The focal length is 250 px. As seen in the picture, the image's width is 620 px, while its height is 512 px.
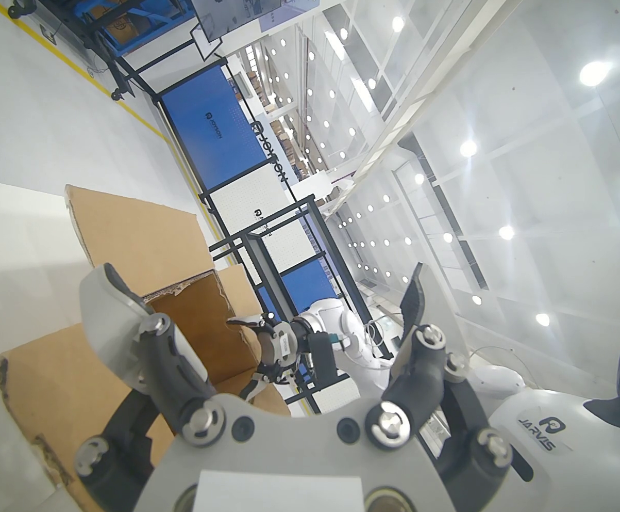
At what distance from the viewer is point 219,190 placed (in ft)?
10.45

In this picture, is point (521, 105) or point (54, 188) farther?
point (521, 105)

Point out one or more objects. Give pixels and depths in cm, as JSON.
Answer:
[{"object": "box", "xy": [131, 226], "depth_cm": 26.8}]

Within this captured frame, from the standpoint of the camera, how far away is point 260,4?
2.19 meters

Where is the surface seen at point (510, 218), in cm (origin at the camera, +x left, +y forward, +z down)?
(-364.3, 450.3, -68.8)

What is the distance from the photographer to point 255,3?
2.15 m

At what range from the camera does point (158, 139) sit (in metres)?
2.73

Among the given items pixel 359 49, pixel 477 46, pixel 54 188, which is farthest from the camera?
pixel 359 49

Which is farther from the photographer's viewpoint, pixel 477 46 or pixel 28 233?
pixel 477 46

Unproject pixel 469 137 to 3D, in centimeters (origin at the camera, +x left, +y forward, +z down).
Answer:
(-290.5, 447.7, -215.6)

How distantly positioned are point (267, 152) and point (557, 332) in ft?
19.64

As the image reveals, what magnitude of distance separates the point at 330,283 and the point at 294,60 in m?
5.06

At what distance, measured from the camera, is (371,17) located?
3.95m

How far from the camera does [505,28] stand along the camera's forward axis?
339.6cm

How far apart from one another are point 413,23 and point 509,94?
189.0 centimetres

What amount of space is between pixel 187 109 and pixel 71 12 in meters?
1.63

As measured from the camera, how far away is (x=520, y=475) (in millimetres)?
348

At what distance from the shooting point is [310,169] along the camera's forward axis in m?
6.47
